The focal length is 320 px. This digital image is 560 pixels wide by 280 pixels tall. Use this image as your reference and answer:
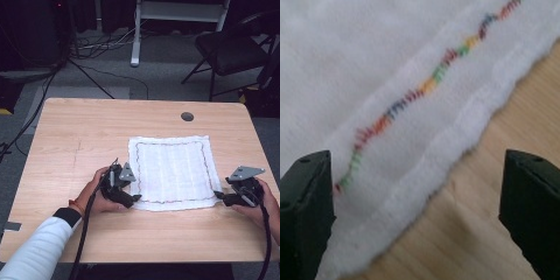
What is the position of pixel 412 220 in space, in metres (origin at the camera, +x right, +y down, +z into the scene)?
(-0.003, 0.030, 0.117)

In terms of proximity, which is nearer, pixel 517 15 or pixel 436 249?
pixel 436 249

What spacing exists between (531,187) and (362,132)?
0.067m

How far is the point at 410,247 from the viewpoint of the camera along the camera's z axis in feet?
0.374

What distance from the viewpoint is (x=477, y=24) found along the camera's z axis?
0.165 meters

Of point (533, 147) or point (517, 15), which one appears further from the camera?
point (517, 15)

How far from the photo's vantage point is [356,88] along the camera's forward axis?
134 mm

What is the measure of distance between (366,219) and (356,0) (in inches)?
4.20

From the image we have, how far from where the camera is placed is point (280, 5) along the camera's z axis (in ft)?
0.465

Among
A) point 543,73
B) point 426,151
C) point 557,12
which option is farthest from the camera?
point 557,12

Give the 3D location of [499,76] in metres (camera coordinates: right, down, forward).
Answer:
(0.037, -0.030, 0.155)

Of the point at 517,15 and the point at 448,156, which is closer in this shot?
the point at 448,156

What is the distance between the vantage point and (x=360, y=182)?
0.332 feet

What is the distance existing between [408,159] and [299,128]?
44 mm

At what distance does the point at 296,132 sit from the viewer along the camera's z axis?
111mm

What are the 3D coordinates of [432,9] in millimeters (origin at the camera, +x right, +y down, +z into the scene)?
(6, -66, 162)

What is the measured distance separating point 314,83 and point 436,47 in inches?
2.38

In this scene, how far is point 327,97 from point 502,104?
78 mm

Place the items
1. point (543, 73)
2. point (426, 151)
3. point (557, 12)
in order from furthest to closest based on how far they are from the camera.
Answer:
point (557, 12), point (543, 73), point (426, 151)

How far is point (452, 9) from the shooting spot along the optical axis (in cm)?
16.6

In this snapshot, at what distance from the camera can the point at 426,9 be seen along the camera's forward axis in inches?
6.35

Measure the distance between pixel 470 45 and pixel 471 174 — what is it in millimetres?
65

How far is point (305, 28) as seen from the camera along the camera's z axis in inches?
5.51
